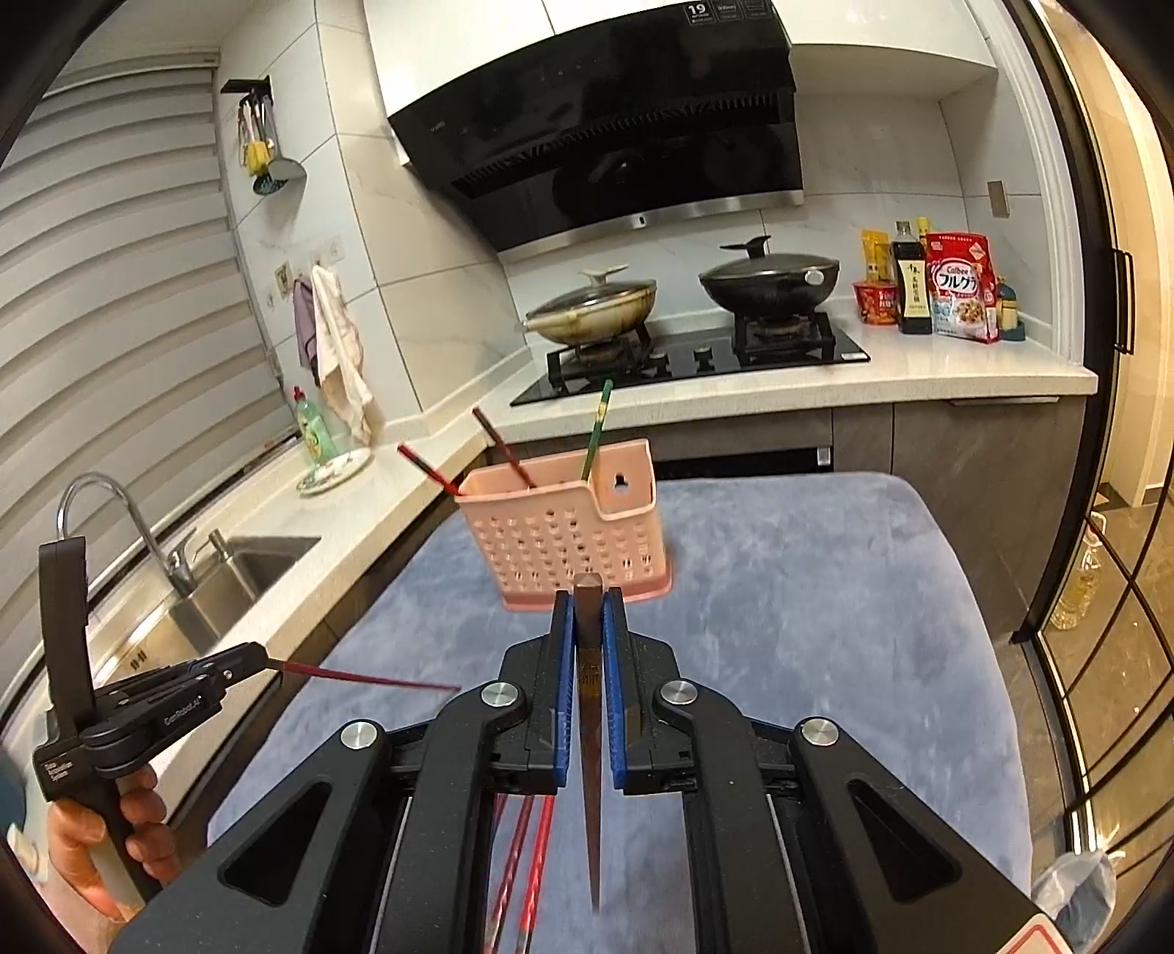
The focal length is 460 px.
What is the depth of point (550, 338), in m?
1.021
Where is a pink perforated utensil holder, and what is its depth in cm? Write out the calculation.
Position in the image: (540, 538)
Edges: (479, 547), (659, 515)
Size in the image = sqrt((659 - 479)^2 + (547 - 515)^2) = 183 px
Real size ≈ 18.1 cm
Depth = focal length * real size / size in the image = 460 * 18.1 / 183 = 45.5 cm
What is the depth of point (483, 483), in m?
0.470
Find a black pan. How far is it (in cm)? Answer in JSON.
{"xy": [760, 286], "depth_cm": 78.2}
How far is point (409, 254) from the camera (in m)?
0.901
